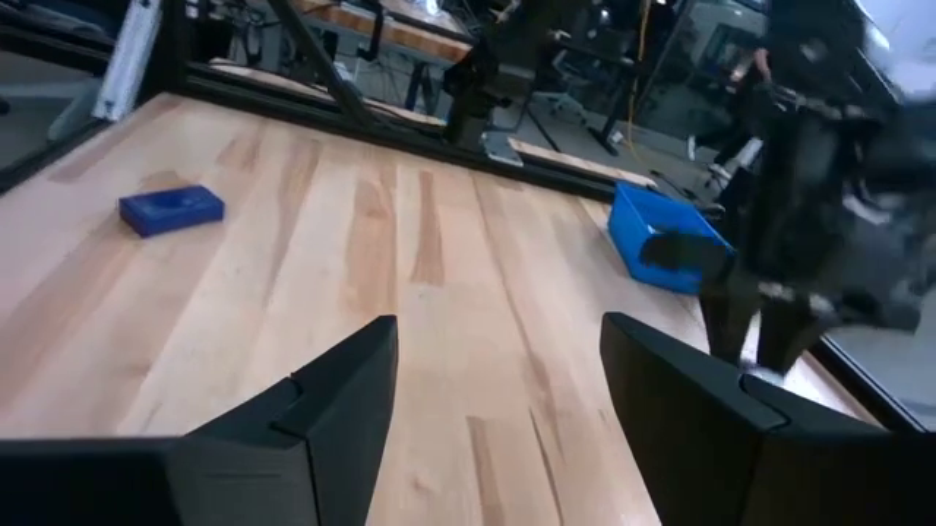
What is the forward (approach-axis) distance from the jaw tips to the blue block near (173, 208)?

~24.1cm

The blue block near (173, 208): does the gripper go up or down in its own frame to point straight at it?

down

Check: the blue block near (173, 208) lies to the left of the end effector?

yes

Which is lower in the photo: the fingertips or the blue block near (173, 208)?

the fingertips

